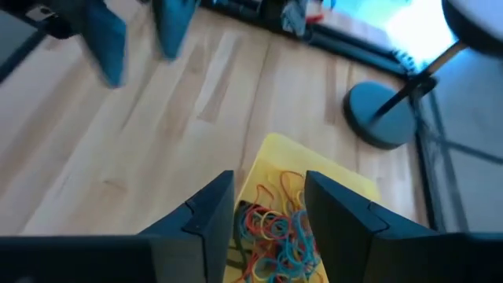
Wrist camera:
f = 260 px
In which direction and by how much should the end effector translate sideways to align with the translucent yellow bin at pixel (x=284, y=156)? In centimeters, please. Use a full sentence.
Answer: The sideways correction needed to align the end effector with the translucent yellow bin at pixel (x=284, y=156) is 4.2 centimeters right.
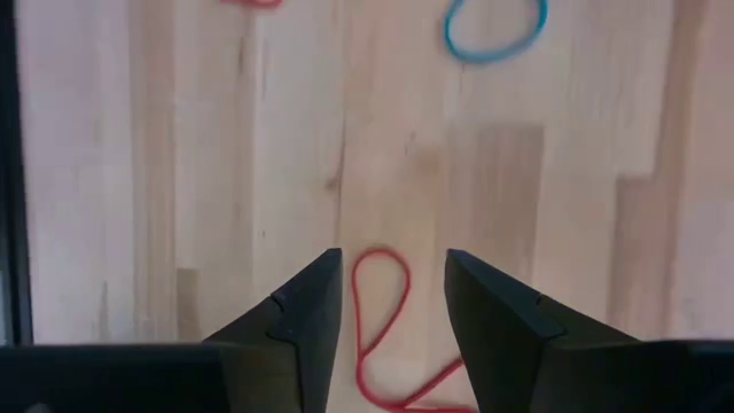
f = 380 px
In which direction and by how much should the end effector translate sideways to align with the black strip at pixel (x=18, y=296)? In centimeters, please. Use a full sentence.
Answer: The sideways correction needed to align the end effector with the black strip at pixel (x=18, y=296) is 21.5 centimeters left.
